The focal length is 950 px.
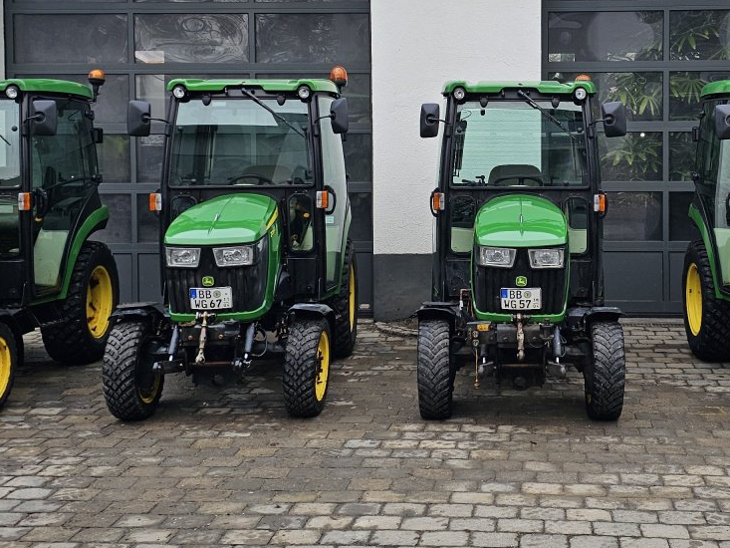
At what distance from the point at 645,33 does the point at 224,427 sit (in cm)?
575

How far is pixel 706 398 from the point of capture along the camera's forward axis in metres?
6.30

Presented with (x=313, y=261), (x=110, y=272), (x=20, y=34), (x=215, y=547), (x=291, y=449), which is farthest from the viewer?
(x=20, y=34)

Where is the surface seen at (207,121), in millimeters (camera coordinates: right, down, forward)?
(-1102, -1106, 6983)

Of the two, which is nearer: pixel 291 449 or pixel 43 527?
pixel 43 527

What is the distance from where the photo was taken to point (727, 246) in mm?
6590

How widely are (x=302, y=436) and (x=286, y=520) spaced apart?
1287 mm

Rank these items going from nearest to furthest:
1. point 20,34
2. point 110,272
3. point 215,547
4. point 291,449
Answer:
point 215,547 < point 291,449 < point 110,272 < point 20,34

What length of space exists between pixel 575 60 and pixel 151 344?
5.19 m

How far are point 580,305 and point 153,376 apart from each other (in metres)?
2.74

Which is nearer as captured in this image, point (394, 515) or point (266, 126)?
point (394, 515)

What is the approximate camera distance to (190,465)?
5.44 metres

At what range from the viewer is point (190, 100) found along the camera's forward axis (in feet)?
22.9

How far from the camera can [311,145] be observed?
22.6 ft

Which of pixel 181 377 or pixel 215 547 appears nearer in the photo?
pixel 215 547

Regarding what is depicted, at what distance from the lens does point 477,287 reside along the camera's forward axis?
583 centimetres

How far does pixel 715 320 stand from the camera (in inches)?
279

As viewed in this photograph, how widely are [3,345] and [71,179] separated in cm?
152

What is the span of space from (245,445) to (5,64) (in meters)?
6.12

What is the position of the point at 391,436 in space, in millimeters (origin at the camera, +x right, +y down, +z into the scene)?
(177, 944, 5748)

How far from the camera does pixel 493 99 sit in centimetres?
652

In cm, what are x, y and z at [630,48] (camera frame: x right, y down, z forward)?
(266, -226, 914)

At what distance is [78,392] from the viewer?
23.4 feet
